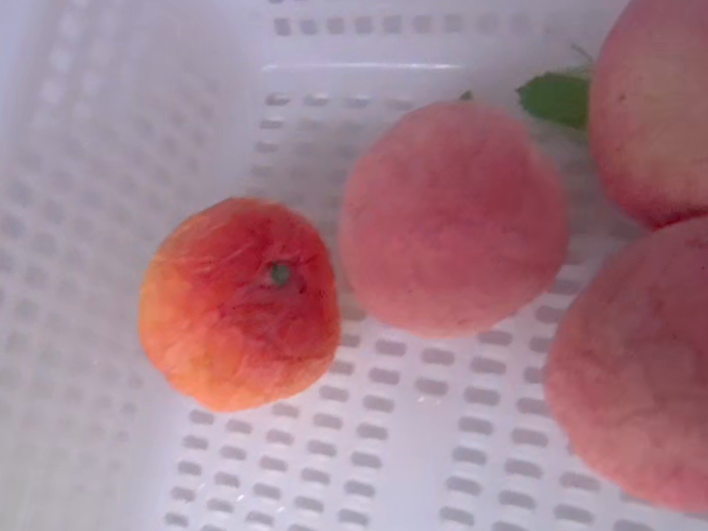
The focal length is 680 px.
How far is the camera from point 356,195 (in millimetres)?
217

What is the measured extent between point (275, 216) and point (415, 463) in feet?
0.298

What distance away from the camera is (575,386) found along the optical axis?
0.648 feet

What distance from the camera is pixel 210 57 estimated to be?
270 millimetres

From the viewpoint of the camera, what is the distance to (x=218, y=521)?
241 mm

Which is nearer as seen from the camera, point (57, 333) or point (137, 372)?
point (57, 333)

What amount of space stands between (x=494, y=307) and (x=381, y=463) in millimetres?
65

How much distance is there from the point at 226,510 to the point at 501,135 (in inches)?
5.81

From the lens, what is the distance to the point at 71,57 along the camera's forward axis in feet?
0.688

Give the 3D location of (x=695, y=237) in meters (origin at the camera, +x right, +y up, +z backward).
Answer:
(0.076, 0.004, -0.191)

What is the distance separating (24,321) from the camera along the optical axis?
196 mm

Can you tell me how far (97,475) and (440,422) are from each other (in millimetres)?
120

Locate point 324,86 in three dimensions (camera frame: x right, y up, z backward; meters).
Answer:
(-0.015, 0.064, -0.286)

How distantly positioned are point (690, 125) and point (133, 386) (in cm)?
17.9

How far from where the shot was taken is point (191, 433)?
0.830 ft

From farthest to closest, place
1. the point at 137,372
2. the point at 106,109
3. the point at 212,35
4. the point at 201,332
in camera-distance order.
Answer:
the point at 212,35
the point at 137,372
the point at 106,109
the point at 201,332

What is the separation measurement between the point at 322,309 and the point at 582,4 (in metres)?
0.122

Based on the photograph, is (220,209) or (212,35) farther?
(212,35)

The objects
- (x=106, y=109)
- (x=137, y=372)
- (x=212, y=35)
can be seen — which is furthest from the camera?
(x=212, y=35)

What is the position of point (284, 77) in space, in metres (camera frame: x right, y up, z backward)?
(-0.030, 0.069, -0.289)

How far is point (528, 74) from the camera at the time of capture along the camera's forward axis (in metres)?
0.275

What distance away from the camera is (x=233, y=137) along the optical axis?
0.927ft

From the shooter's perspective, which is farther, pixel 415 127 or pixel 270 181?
pixel 270 181
